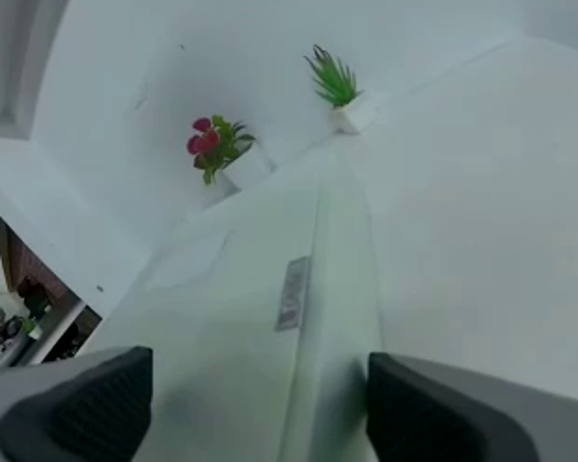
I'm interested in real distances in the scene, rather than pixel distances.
Distance (point (8, 66), point (426, 56)): 1.115 m
est. distance point (62, 252) to point (235, 174): 0.788 m
point (314, 135) depth estimate: 0.477 m
